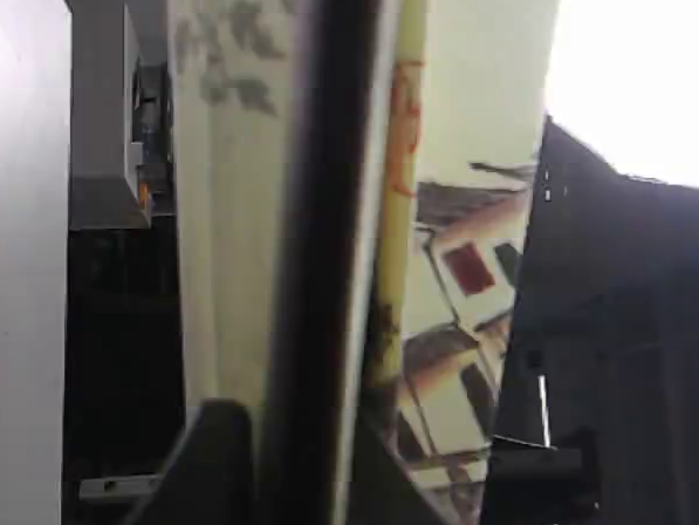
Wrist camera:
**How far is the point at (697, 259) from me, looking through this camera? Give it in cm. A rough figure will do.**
about 469 cm

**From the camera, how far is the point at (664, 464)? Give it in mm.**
about 5140 mm

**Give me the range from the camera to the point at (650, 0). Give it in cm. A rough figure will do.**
about 277 cm

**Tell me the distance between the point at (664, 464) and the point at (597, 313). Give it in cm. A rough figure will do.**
about 76 cm

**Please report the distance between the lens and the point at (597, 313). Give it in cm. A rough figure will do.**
about 531 cm

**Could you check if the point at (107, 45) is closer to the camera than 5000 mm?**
yes

